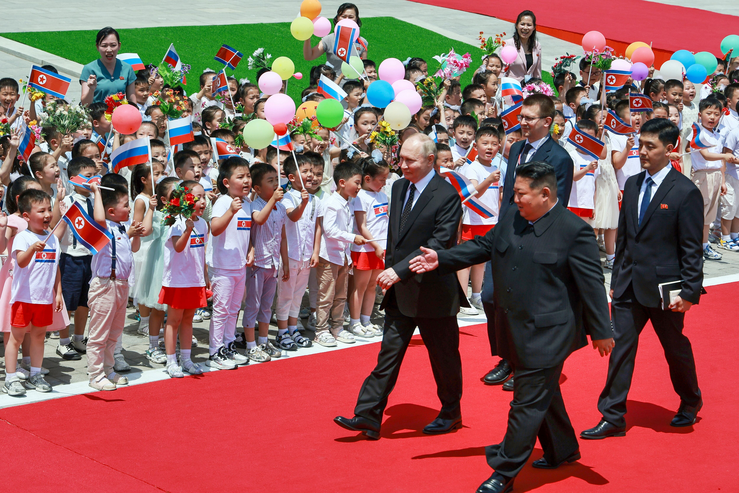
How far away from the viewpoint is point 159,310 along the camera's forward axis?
7.76 metres

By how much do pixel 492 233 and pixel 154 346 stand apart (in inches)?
150

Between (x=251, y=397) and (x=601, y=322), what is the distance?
10.1ft

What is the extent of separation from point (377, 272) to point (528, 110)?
9.22 ft

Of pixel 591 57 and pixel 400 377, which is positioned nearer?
pixel 400 377

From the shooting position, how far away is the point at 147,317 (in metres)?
8.65

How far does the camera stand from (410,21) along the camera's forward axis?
24.9 metres

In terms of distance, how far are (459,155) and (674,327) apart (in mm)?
4231

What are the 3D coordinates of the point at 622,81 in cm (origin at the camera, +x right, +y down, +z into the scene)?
(402, -263, 1311)

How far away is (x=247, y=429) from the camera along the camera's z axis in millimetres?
6199

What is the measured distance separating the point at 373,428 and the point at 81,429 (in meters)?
2.18

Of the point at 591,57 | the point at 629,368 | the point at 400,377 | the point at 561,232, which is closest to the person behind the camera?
the point at 561,232

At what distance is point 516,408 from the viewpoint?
17.0ft

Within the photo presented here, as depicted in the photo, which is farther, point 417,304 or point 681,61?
point 681,61

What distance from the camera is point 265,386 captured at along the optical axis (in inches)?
283

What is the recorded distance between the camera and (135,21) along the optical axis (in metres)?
21.6

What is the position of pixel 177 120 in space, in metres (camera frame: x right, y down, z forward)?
(-1.99, -1.31, 8.55)

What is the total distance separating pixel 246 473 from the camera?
5.42m

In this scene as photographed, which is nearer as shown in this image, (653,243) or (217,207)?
(653,243)

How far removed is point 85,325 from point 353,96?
16.1ft

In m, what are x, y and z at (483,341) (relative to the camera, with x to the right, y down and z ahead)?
(1.19, 0.99, 8.58)

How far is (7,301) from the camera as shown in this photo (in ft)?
23.0

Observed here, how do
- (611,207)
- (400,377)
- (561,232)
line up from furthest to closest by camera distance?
(611,207)
(400,377)
(561,232)
